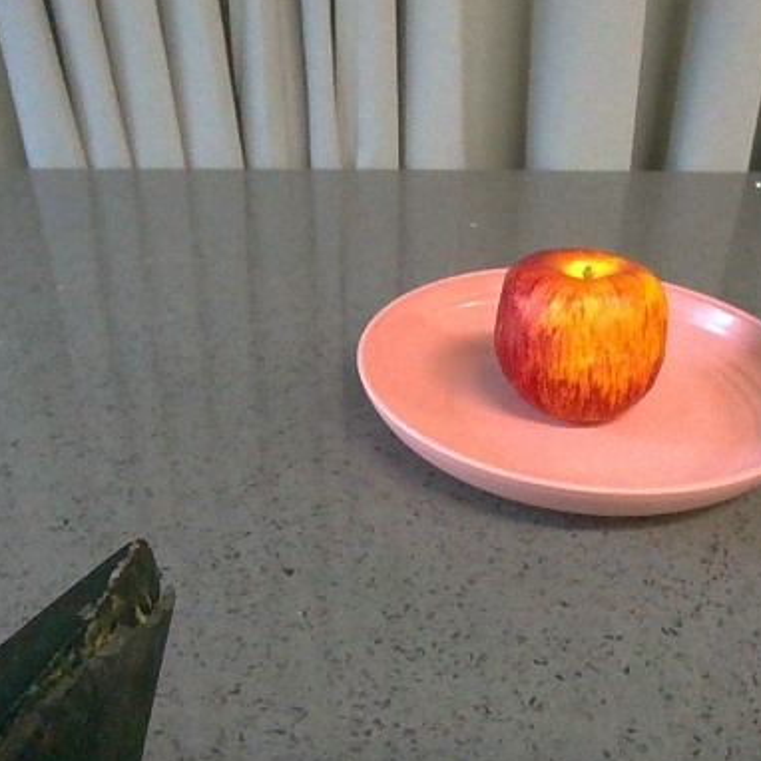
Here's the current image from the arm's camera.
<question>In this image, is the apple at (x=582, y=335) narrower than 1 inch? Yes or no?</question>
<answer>No</answer>
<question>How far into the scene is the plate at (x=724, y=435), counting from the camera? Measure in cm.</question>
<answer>32.8 centimetres</answer>
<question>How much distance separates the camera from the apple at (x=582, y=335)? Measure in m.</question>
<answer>0.303 metres</answer>
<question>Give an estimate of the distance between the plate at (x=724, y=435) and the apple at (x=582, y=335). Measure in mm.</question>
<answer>80 millimetres</answer>
